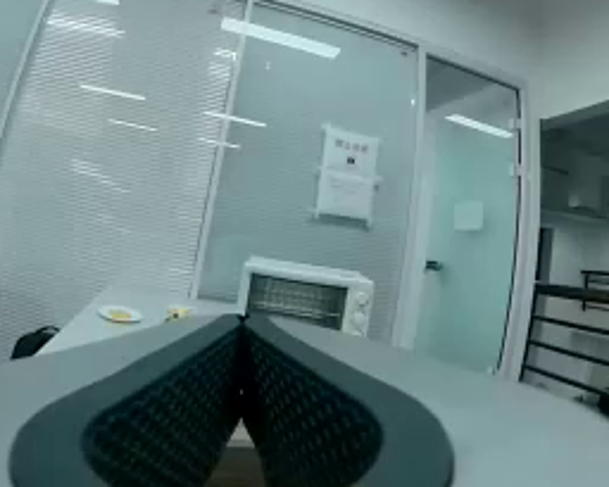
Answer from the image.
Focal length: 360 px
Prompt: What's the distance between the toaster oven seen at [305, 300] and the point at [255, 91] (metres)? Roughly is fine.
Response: Around 1.06 m.

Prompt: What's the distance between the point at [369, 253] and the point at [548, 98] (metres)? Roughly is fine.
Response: Around 1.75 m.

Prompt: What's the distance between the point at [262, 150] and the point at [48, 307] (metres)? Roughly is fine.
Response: Around 1.27 m.

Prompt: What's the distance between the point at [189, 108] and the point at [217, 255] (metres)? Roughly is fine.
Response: Around 0.72 m.

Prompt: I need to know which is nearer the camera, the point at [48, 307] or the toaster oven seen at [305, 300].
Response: The toaster oven seen at [305, 300] sits closer.

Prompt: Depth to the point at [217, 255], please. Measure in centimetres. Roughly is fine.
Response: Looks like 167 cm.

